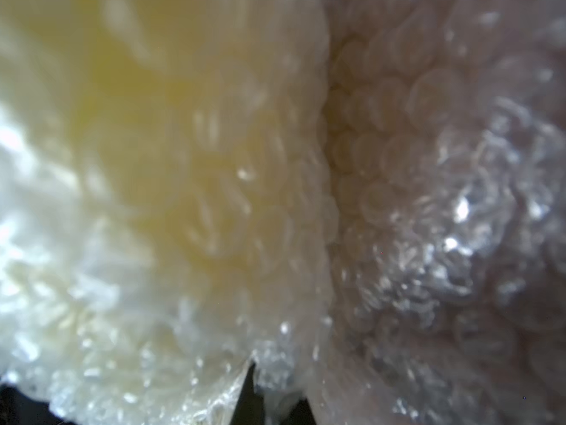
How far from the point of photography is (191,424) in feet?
0.36

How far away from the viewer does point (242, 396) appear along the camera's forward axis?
78 mm

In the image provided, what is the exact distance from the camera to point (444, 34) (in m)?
0.05

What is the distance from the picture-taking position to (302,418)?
7.4 cm

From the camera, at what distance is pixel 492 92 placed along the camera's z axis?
0.05 m

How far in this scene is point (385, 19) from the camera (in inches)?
2.25

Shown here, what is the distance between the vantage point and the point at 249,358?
0.280ft

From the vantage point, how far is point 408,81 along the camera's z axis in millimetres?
58

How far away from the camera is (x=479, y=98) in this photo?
53 millimetres
